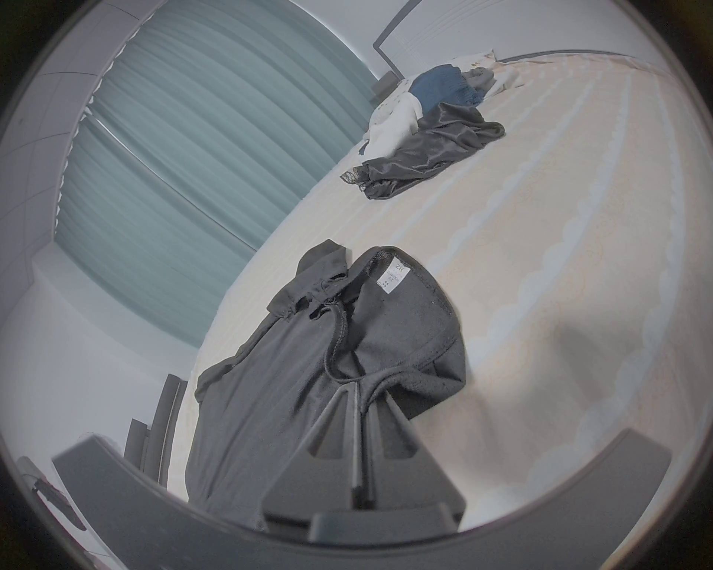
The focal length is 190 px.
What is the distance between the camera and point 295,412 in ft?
0.499

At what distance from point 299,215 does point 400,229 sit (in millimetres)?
693

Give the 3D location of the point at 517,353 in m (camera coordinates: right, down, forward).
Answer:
(0.089, 0.037, 0.084)

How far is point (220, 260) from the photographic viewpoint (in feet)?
4.990

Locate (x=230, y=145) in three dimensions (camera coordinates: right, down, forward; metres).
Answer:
(-0.927, -1.029, 1.065)

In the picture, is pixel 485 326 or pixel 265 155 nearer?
pixel 485 326

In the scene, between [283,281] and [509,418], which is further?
[283,281]

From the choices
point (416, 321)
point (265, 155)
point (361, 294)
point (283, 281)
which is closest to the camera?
point (416, 321)

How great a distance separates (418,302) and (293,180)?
5.105ft

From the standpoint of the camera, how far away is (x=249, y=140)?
1092mm

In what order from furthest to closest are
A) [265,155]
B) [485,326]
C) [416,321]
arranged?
[265,155]
[416,321]
[485,326]

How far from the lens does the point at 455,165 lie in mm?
218

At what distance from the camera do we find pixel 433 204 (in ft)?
0.676

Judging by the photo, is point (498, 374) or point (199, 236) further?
point (199, 236)

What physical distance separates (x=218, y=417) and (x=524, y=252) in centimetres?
44.8

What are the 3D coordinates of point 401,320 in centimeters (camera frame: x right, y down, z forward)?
(3.5, 2.7, 14.6)

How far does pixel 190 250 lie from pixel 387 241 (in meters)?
1.927

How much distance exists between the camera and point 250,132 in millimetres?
1061

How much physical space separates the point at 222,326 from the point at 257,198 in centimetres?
108.6

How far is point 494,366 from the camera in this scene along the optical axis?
3.52 inches

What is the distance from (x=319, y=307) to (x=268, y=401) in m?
0.127

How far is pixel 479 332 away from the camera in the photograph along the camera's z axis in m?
0.106

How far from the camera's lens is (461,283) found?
0.133 meters
